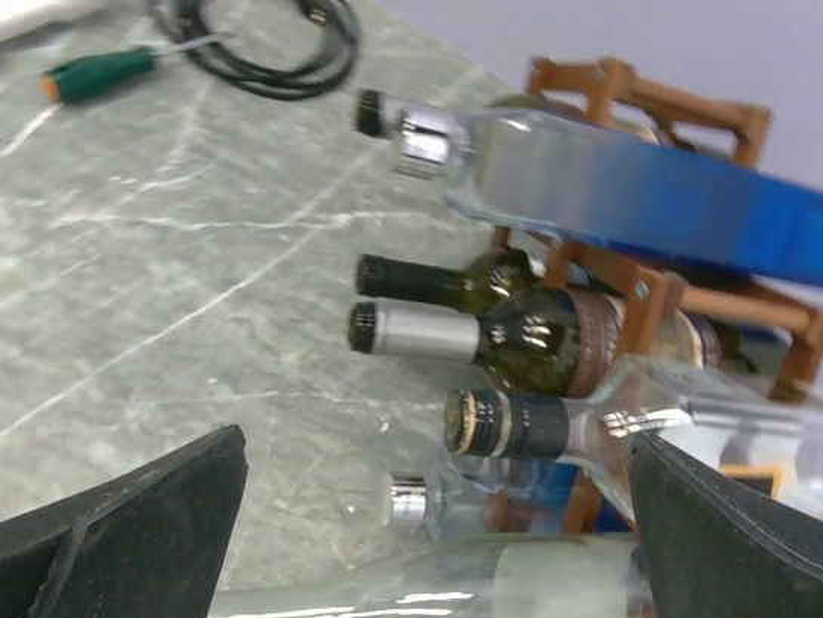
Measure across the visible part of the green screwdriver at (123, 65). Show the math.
Physical span ≈ 14.9 cm
Opposite edges: (46, 91), (216, 34)
Span in the image = √((216 − 46)² + (91 − 34)²) = 179 px
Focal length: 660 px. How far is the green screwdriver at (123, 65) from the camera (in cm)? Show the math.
Depth = focal length × physical span ÷ span in the image = 660 × 14.9 ÷ 179 = 54.9 cm
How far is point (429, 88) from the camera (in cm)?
66.2
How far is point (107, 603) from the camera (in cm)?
9.2
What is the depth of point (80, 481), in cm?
40.9
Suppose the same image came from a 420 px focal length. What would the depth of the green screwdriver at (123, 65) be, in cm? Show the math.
Depth = focal length × physical span ÷ span in the image = 420 × 14.9 ÷ 179 = 35.0 cm
